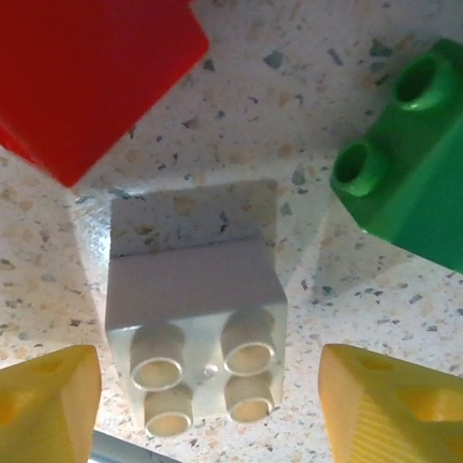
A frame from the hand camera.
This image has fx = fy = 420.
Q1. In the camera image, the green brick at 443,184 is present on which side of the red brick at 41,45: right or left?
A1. Right

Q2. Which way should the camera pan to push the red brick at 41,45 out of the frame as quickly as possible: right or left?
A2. Right

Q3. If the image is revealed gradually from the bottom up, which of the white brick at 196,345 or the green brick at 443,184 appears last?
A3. The green brick

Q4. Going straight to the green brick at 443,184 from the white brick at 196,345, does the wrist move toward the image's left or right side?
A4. Right

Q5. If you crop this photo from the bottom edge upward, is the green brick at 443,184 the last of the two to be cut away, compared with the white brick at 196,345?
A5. Yes

